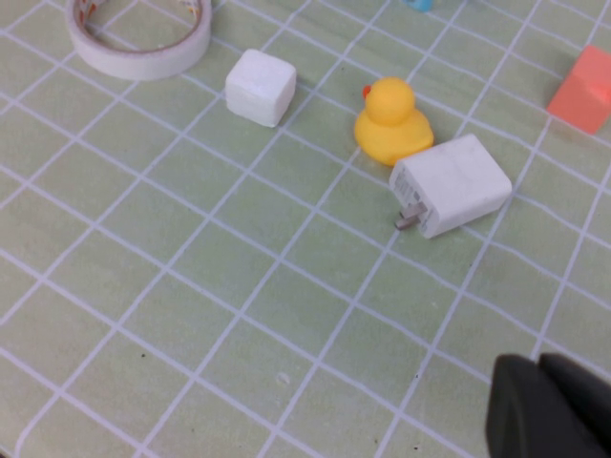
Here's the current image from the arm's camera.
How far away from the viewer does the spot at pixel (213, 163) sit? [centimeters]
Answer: Roughly 37 cm.
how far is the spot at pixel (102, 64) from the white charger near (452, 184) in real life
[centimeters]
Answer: Roughly 24 cm.
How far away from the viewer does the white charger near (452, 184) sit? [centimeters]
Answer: Roughly 34 cm.
